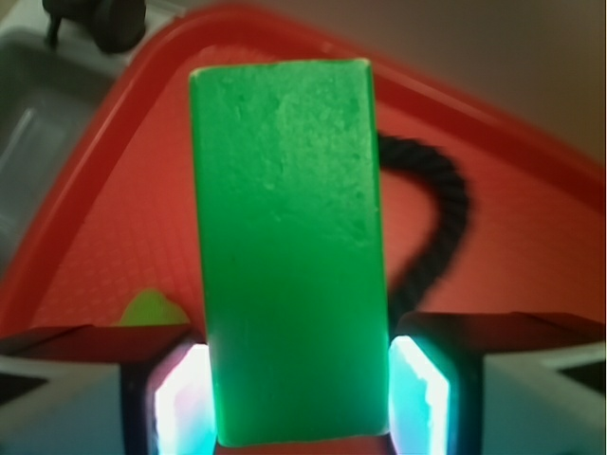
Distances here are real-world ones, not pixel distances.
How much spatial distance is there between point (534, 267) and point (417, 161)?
10.8 cm

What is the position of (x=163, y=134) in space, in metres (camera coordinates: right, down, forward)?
(-0.085, -0.067, 0.212)

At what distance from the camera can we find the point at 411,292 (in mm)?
192

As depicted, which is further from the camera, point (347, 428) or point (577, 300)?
point (577, 300)

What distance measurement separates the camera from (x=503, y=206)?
0.21 metres

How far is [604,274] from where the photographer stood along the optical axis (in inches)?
7.91

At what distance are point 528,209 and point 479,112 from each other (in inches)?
3.03

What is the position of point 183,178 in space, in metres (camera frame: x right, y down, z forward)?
(-0.070, -0.036, 0.208)

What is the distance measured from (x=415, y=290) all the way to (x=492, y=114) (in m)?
0.13

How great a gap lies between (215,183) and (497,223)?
211 mm

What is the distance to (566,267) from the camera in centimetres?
20.1

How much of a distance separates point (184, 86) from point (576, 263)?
30.3 centimetres

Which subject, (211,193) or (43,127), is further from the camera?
(43,127)

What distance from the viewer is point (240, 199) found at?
6.8 cm

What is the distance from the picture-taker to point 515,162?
0.686 ft

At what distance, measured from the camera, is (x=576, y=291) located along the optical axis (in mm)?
199

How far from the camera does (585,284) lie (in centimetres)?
20.0

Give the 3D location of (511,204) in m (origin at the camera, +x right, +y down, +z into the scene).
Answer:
(0.155, -0.019, 0.209)

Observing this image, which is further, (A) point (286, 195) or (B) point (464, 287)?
(B) point (464, 287)

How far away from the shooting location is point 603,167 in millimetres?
198
